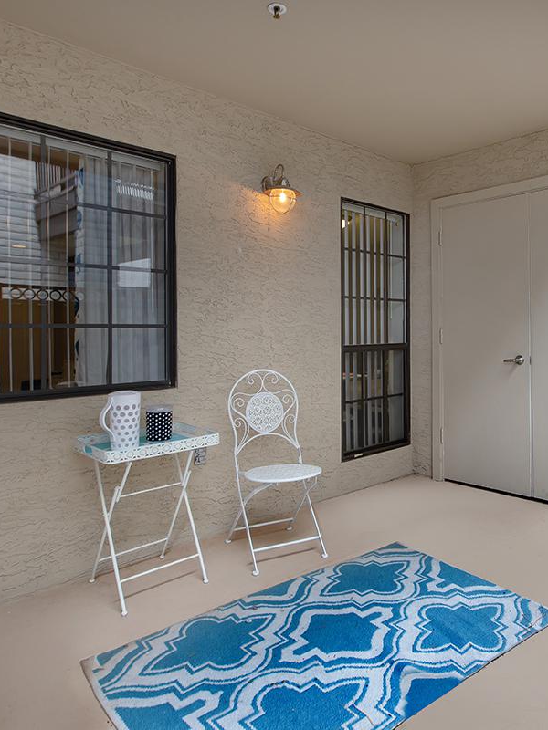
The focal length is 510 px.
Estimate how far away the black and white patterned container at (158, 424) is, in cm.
258.2
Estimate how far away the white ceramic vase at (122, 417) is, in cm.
240.6
